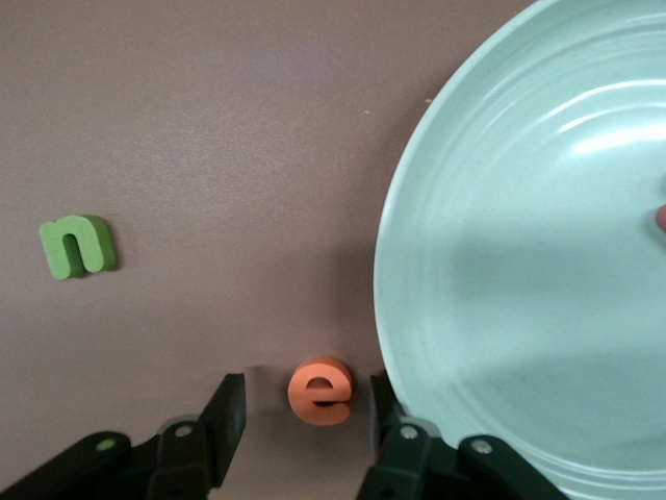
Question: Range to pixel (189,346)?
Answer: I'd say 16.7cm.

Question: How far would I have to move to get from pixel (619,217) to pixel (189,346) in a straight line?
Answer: Somewhere around 17.3cm.

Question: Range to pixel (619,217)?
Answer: 14.4cm or so.

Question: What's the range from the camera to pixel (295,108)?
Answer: 15.4cm.

